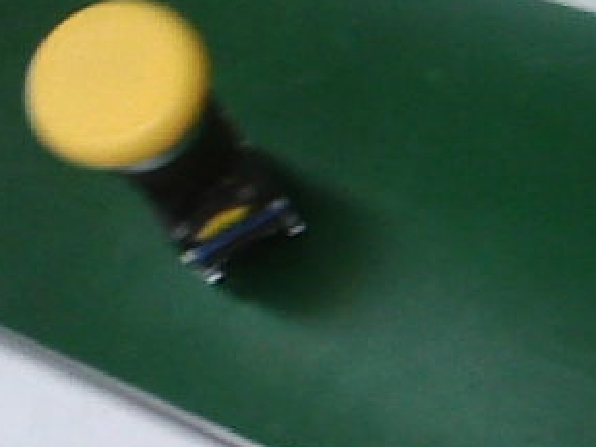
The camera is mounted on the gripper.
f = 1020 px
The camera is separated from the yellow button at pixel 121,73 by 20.2 cm.
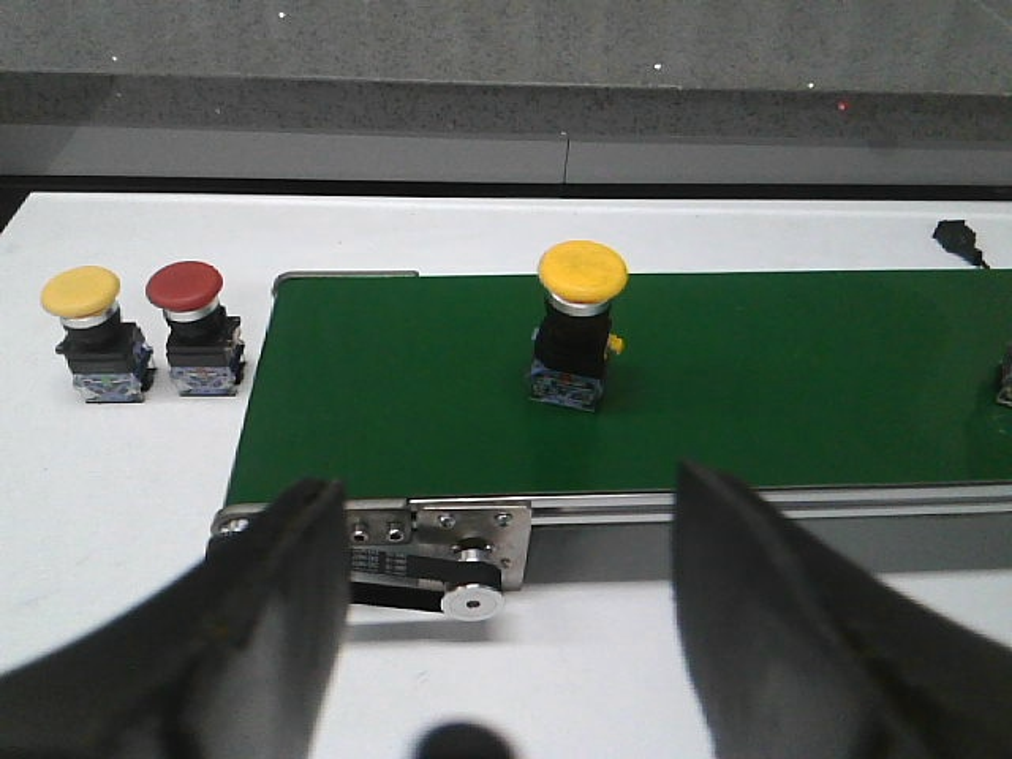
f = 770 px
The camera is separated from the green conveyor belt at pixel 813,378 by 38.6 cm.
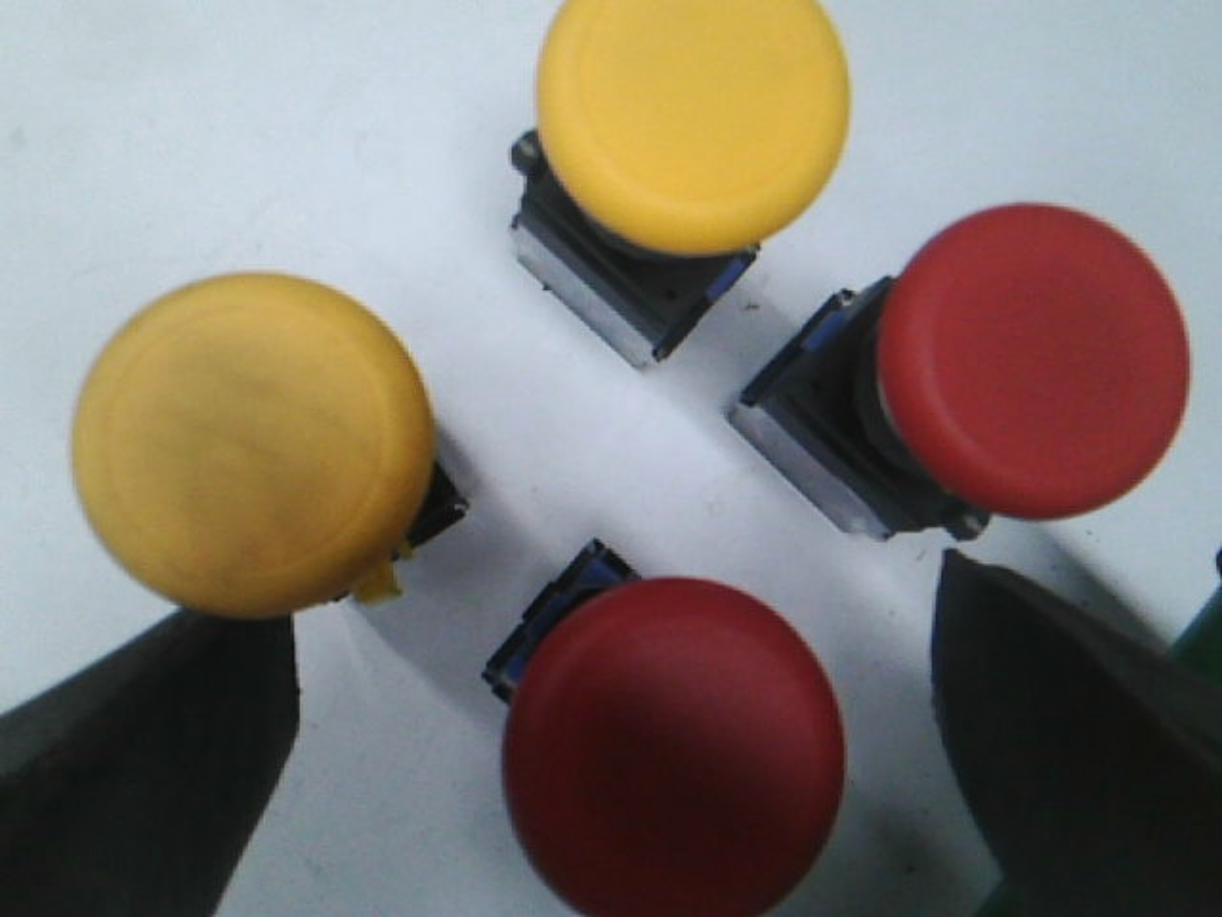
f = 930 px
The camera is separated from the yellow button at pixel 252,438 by 10.1 cm.
